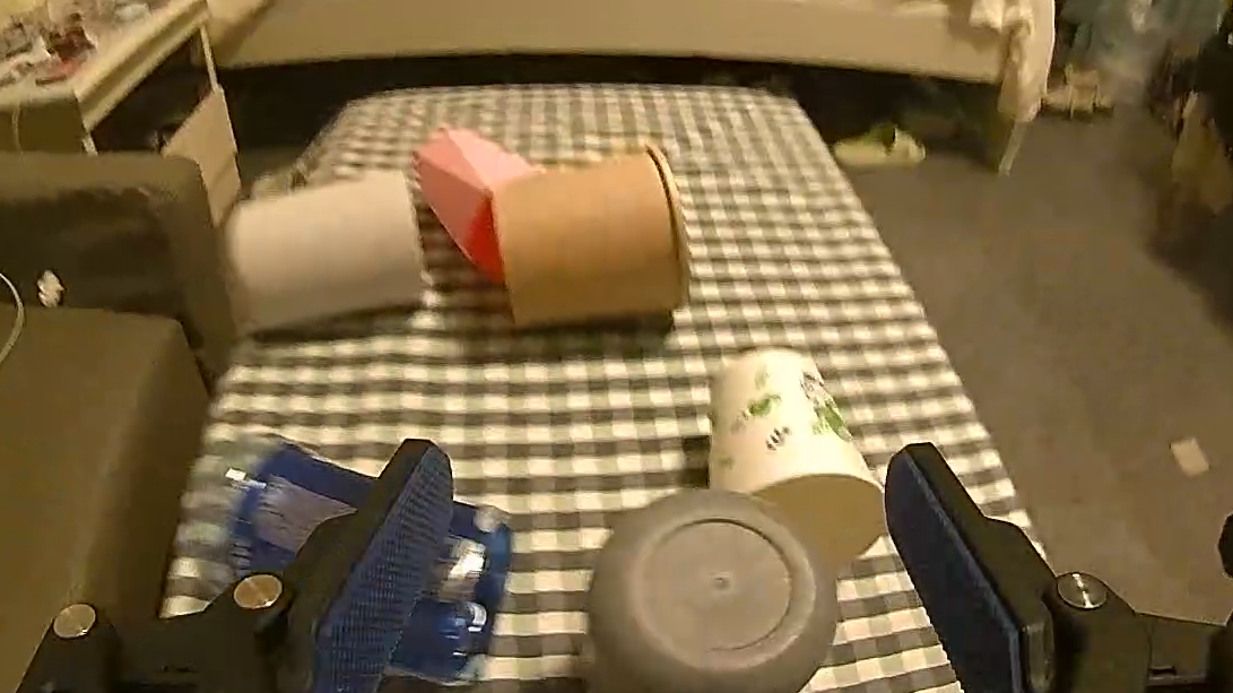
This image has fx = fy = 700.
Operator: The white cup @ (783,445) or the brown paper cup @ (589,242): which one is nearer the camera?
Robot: The white cup.
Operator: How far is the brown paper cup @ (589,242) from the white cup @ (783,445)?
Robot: 13.6 centimetres.
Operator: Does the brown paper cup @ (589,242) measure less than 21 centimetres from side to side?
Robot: Yes.
